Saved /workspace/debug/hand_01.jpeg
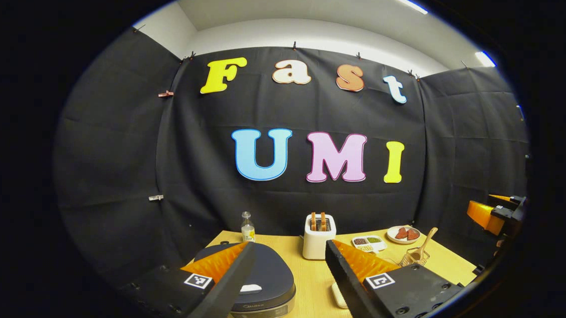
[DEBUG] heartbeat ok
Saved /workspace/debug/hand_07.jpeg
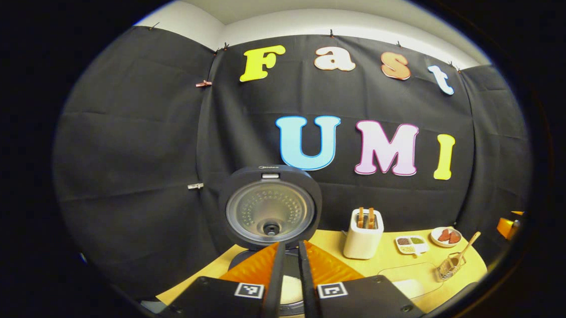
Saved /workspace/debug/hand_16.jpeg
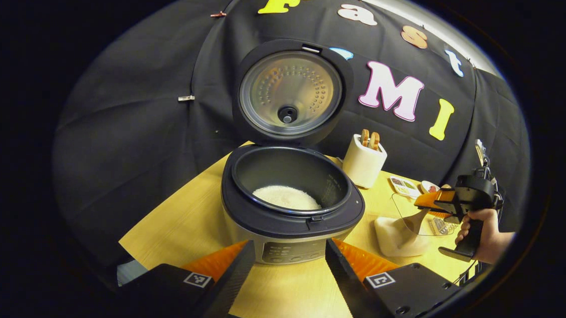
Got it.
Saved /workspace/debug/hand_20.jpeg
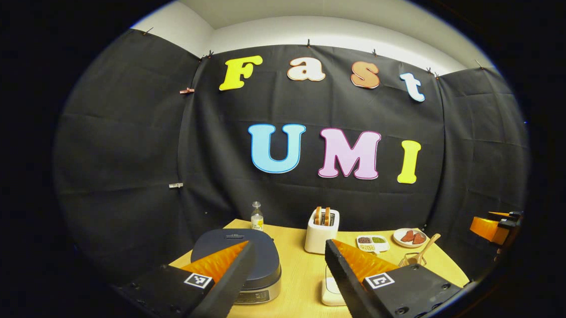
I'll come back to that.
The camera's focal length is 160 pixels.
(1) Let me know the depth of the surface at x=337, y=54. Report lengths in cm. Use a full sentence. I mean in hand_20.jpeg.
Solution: From where the picture was taken, the surface at x=337, y=54 is about 82.5 centimeters away.
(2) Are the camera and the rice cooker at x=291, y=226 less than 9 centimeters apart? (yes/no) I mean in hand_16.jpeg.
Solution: no
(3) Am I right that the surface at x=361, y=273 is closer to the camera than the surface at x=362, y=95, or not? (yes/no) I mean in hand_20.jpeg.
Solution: yes
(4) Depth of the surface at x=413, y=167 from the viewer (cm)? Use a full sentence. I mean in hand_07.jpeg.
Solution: Measured from the camera, the surface at x=413, y=167 is 61.6 centimeters away.
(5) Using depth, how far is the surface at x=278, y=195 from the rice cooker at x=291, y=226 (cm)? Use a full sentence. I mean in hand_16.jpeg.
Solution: The surface at x=278, y=195 and the rice cooker at x=291, y=226 sit about 17.9 centimeters from each other.
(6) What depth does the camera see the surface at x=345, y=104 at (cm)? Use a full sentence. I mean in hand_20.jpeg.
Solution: The camera sees the surface at x=345, y=104 at a depth of 82.2 centimeters.
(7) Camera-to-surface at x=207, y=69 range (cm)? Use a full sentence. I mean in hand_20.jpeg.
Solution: The z-distance from the camera to the surface at x=207, y=69 is 96.3 centimeters.
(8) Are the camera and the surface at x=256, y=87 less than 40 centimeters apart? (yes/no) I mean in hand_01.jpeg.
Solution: no
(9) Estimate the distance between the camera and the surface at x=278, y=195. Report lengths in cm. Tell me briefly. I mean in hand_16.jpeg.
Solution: The scene depth at the surface at x=278, y=195 is 34.2 centimeters.
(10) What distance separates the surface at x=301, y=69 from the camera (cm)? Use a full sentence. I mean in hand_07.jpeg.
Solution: The surface at x=301, y=69 lies at roughly 79.9 centimeters from the camera.
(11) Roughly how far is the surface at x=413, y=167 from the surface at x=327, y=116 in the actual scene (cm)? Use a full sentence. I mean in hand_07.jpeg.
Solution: Measured in 3D, the distance from the surface at x=413, y=167 to the surface at x=327, y=116 is 53.8 centimeters.
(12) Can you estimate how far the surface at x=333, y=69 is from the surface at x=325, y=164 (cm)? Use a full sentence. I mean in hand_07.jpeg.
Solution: The vector from the surface at x=325, y=164 to the surface at x=333, y=69 has a length of 61.5 centimeters.
